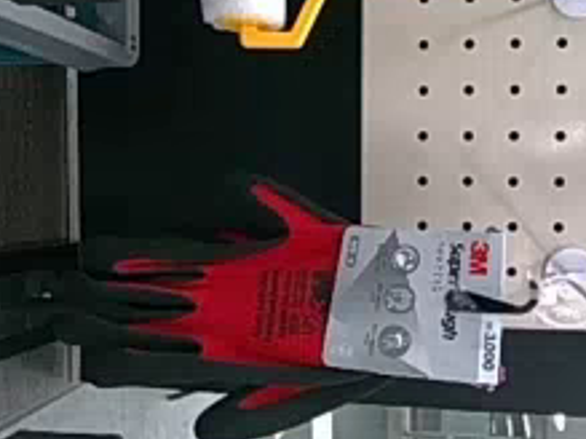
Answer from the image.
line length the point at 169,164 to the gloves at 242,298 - 21 cm
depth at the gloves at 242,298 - 31 cm
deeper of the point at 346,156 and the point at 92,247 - the point at 346,156
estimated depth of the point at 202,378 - 29 cm
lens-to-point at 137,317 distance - 32 cm
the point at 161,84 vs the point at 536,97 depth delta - 14 cm
